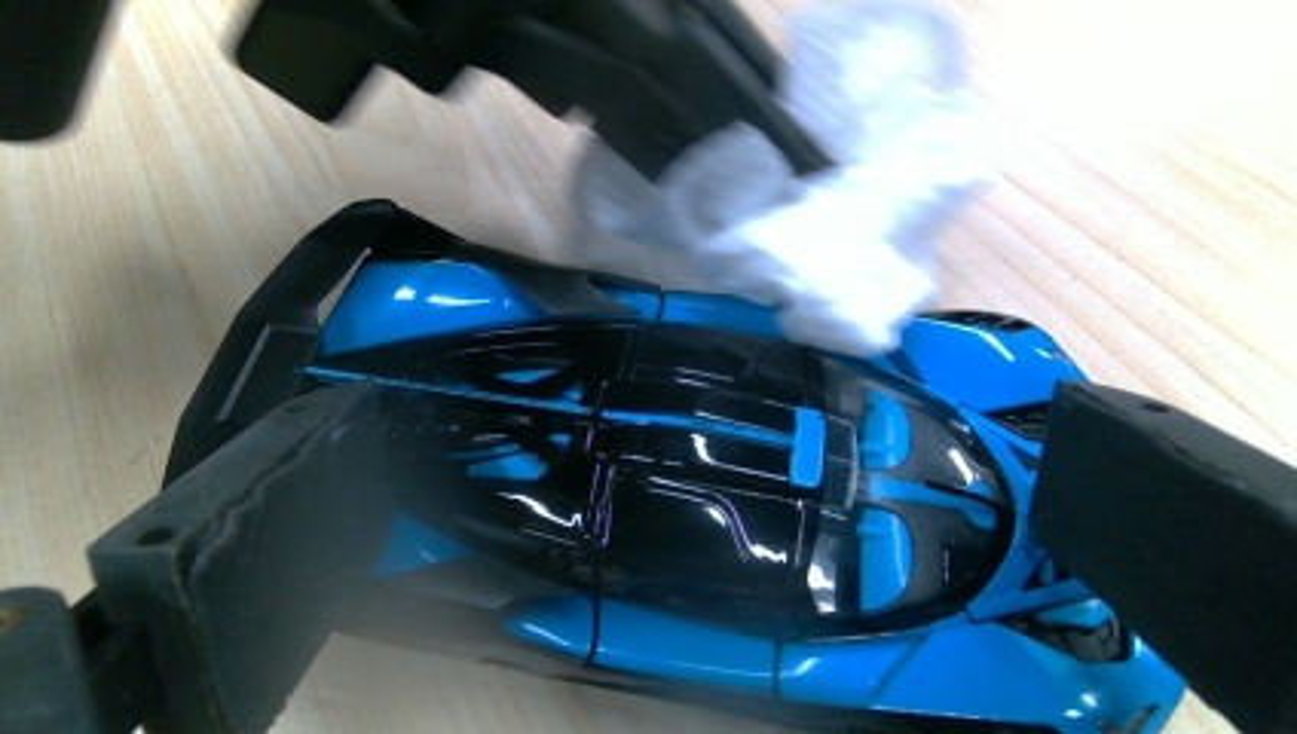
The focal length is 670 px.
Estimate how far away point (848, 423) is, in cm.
9.7
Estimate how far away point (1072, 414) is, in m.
0.077
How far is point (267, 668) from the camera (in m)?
0.060
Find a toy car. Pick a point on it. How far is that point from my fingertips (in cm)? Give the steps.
Where the fingertips would meet: pixel (700, 404), depth ≈ 11.2 cm
Toy car: pixel (714, 506), depth ≈ 8.7 cm
Ahead = object depth − fingertip depth = 8.7 − 11.2 = -2.5 cm
Right of the fingertips ≈ 0.0 cm
Down from the fingertips ≈ 1.2 cm
Straight-line distance = √(ahead² + right² + down²) = √((-2.5)² + 0.0² + 1.2²) = 2.8 cm
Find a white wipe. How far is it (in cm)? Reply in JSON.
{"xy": [812, 243], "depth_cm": 10.3}
